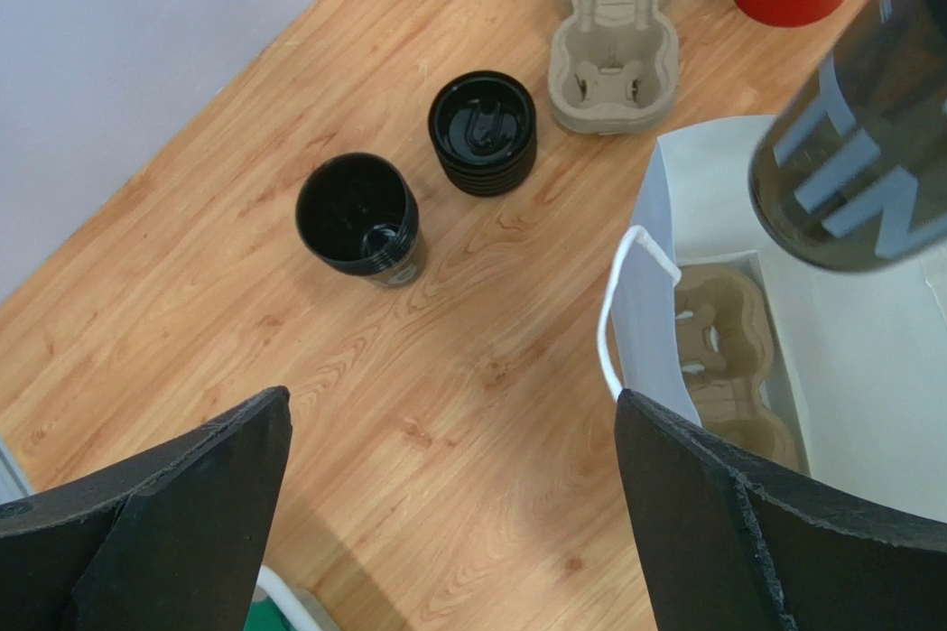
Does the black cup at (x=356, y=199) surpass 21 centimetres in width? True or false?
false
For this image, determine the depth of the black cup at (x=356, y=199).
48.8 centimetres
